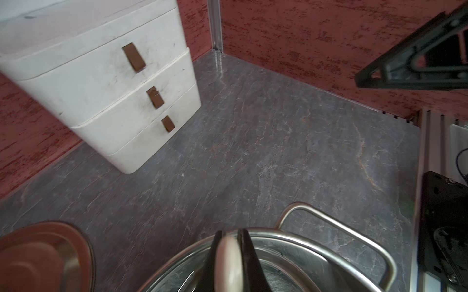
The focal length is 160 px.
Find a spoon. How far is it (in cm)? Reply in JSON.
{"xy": [228, 257], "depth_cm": 7.0}
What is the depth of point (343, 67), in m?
0.513
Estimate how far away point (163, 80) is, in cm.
34.0
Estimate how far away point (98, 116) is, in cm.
26.6
